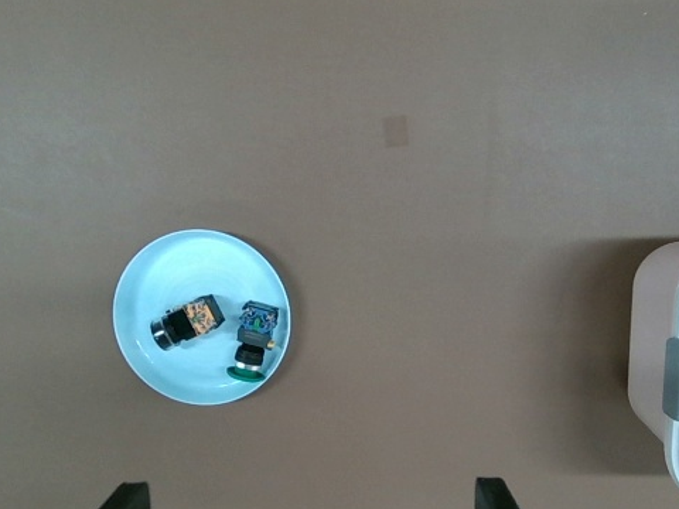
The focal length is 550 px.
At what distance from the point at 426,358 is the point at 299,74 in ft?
1.04

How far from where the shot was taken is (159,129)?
22.26 inches

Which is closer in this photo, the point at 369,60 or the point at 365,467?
the point at 369,60

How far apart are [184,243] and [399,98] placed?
264 millimetres

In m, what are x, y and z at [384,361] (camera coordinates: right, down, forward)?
(0.047, 0.113, 0.576)

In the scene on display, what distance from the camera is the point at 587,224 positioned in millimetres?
551

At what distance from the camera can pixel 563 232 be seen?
0.55 m

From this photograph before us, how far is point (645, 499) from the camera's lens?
1.881 ft

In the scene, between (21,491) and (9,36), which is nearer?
(9,36)

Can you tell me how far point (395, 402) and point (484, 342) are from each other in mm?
114

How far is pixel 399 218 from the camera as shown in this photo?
56.1cm

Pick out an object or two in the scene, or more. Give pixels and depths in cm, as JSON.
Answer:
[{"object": "blue-and-green switch", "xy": [255, 340], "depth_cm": 55.3}, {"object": "orange switch", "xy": [187, 323], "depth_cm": 55.4}, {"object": "plate", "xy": [177, 267], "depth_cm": 57.6}]

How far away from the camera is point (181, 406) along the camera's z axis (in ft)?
1.94

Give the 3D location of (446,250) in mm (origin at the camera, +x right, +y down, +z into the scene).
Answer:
(110, -3, 562)

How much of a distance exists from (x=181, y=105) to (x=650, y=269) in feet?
1.58

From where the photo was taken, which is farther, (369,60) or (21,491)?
(21,491)

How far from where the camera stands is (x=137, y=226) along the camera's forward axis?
576mm

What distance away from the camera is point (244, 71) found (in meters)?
0.56
